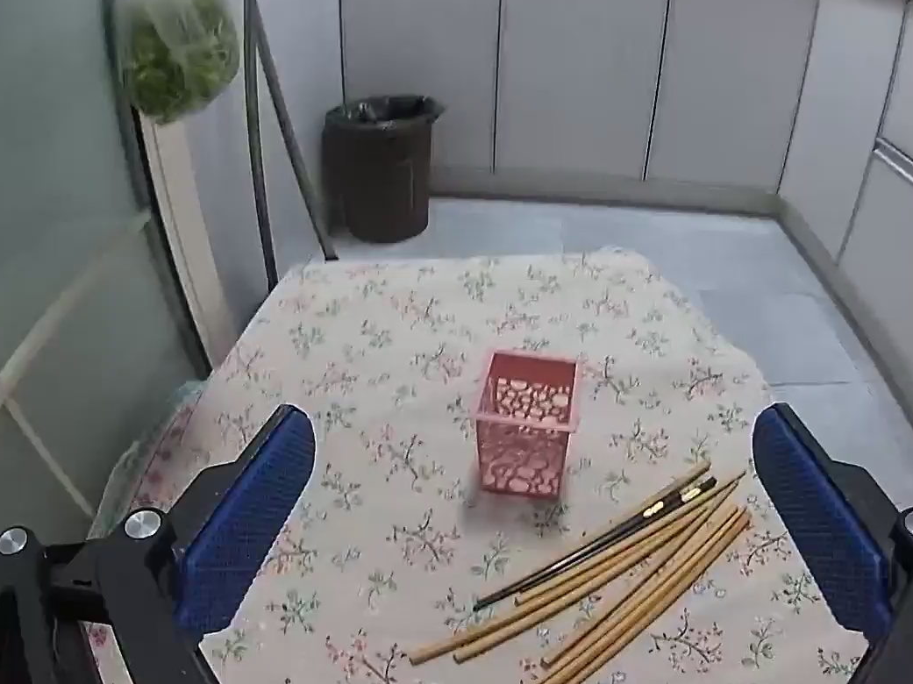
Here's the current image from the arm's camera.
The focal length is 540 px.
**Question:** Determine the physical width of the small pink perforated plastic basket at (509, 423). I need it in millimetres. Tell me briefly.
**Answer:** Somewhere near 73 millimetres.

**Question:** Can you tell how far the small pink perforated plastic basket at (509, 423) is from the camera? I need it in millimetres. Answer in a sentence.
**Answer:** It's roughly 375 millimetres from the lens.

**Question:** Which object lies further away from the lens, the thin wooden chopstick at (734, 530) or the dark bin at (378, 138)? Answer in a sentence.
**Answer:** The dark bin, it's more distant.

